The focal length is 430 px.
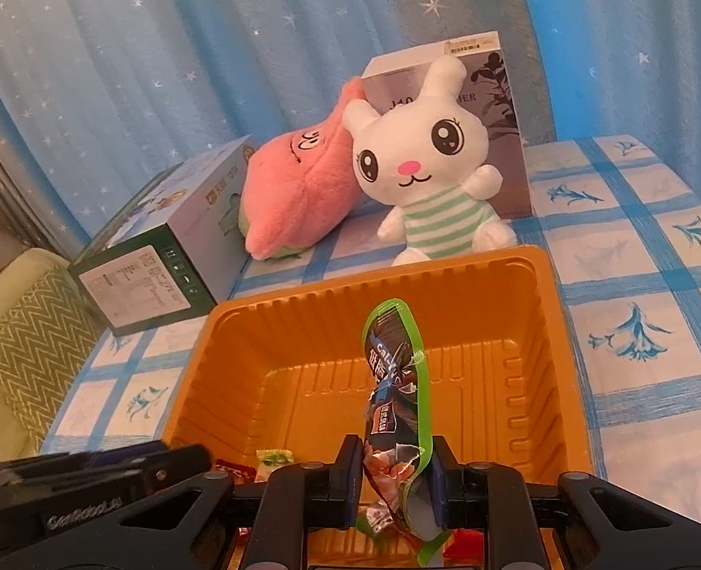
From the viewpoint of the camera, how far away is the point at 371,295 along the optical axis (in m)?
0.318

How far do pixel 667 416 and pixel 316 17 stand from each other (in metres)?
0.689

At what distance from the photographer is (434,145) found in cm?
33.4

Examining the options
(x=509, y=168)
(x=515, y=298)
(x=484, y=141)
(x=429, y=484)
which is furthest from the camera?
(x=509, y=168)

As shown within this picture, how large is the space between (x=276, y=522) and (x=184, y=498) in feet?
0.079

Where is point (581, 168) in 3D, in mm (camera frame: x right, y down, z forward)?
(279, -153, 476)

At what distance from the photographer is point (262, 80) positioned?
69.6 centimetres

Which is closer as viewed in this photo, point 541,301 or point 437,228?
point 541,301

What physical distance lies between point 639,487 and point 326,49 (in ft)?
2.288

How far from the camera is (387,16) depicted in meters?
0.544

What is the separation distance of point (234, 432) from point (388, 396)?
0.740ft

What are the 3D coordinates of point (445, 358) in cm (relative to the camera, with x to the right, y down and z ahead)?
(7.1, 5.5, 32.0)

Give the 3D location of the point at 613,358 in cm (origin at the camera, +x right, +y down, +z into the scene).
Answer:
(18.4, 4.8, 26.6)

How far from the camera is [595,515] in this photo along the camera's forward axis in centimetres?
6.2

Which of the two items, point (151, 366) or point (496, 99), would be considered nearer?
point (496, 99)

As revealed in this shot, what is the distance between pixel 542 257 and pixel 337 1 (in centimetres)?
55.0

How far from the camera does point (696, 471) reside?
182 mm

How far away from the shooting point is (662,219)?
35.2 cm

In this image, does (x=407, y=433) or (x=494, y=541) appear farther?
(x=407, y=433)

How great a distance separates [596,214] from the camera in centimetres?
39.5

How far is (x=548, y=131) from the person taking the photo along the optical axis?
22.06 inches

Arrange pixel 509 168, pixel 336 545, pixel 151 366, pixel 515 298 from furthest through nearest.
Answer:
pixel 151 366, pixel 509 168, pixel 515 298, pixel 336 545

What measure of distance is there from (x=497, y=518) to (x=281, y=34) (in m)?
0.724
